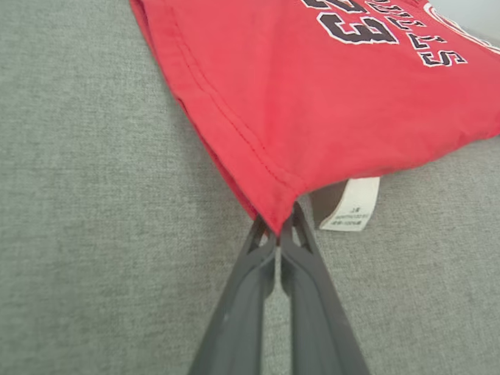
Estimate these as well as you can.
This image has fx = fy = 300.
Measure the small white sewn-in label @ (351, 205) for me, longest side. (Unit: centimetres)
I'd guess 3.1 centimetres.
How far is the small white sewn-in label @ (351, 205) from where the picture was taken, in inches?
I'd say 5.5 inches.
